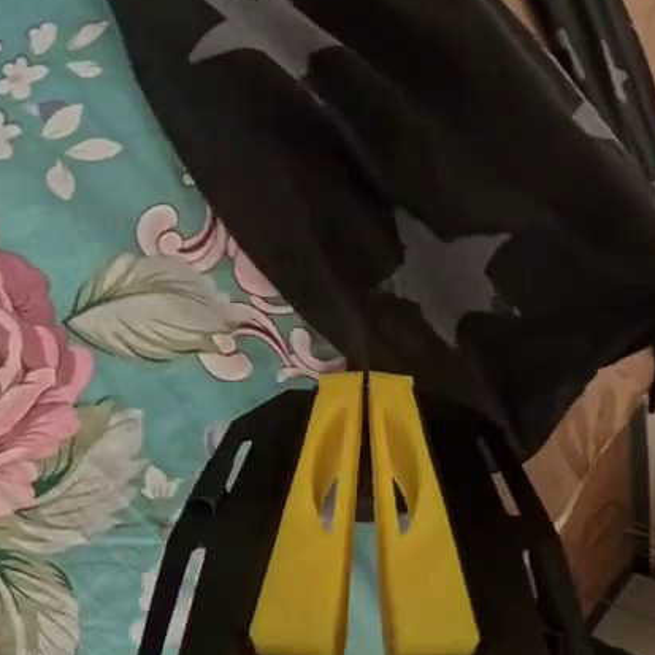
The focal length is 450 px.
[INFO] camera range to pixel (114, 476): 18.9 centimetres
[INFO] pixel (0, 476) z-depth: 16.3 centimetres
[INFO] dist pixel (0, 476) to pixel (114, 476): 5.4 centimetres
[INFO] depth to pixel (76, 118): 18.9 centimetres
